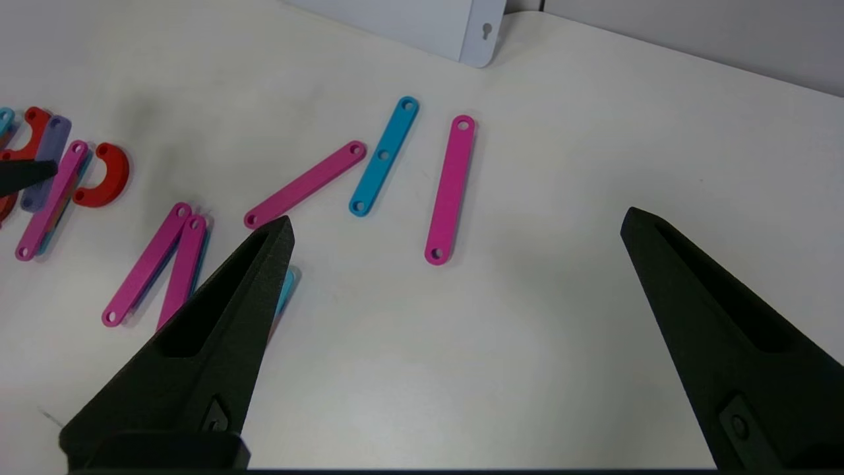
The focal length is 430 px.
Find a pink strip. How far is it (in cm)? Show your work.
Location: (330, 169)
Edges: (245, 226), (365, 144)
Apparent span = √((365 - 245)² + (226 - 144)²) = 145 px
Actual span ≈ 13.3 cm
Distance from the camera = focal length · actual span / apparent span = 430 · 13.3 / 145 = 39.4 cm
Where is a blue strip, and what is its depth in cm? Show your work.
Location: (405, 111)
Edges: (355, 214), (412, 97)
Apparent span = √((412 - 355)² + (214 - 97)²) = 130 px
Actual span ≈ 11.9 cm
Distance from the camera = focal length · actual span / apparent span = 430 · 11.9 / 130 = 39.4 cm
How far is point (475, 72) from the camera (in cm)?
39.4
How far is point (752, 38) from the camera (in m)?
0.332
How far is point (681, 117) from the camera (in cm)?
35.6
